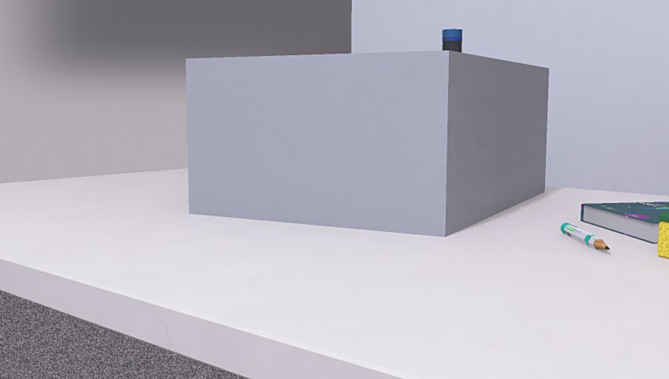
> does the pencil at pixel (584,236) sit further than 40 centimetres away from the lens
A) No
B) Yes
B) Yes
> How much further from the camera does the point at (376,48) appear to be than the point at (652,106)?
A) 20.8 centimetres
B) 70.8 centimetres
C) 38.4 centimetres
C) 38.4 centimetres
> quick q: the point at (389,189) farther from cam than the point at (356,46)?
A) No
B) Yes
A) No
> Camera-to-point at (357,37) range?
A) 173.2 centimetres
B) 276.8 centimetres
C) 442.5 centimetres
A) 173.2 centimetres
